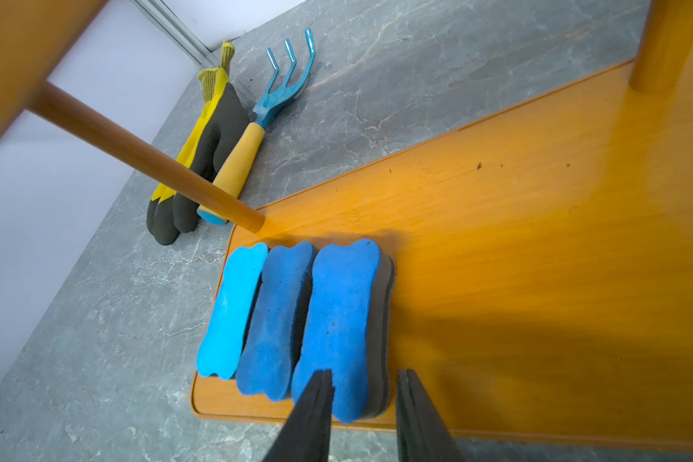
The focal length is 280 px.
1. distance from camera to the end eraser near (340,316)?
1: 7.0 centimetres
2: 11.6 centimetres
2
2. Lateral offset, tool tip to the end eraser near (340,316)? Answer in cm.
left: 0.9 centimetres
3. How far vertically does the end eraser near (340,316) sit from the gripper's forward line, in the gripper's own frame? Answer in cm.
up: 0.6 centimetres
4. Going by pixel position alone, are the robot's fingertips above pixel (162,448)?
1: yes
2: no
1
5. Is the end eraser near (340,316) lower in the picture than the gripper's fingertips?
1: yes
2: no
2
